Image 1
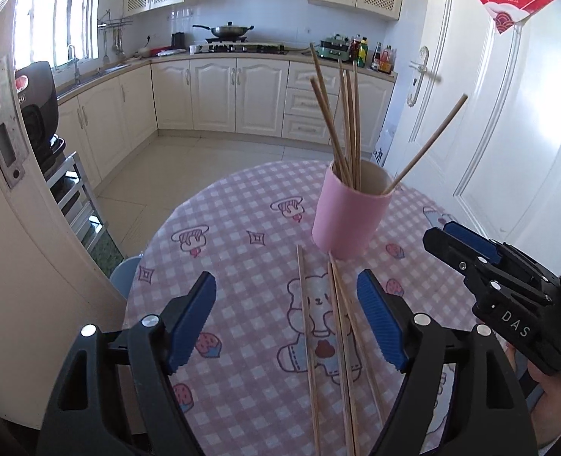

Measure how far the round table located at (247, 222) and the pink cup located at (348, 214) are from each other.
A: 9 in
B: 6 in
B
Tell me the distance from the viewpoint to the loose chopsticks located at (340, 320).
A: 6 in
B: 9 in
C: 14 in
B
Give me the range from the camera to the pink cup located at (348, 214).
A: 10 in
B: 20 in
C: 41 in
A
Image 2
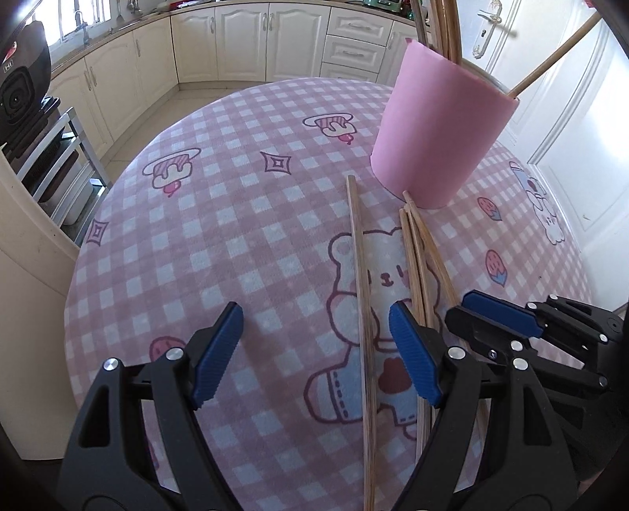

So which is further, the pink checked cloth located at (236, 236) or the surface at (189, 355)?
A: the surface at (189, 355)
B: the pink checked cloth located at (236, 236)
B
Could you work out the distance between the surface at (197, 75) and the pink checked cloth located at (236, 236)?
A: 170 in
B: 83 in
B
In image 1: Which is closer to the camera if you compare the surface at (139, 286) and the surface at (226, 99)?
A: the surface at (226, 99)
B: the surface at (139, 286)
B
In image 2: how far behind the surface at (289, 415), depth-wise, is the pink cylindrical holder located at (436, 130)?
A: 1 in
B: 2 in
A
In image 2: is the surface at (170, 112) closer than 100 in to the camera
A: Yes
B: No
A
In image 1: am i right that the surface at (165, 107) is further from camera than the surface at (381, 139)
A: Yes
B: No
A
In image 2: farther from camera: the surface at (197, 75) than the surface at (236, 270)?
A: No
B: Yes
B
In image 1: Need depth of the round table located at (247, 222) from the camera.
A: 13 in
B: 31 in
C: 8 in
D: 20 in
A
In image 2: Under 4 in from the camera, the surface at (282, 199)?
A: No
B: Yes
A
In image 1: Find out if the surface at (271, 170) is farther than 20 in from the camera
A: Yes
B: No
B
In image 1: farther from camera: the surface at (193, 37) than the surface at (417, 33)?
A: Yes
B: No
A
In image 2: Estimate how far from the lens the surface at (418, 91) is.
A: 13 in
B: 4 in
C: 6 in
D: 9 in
B
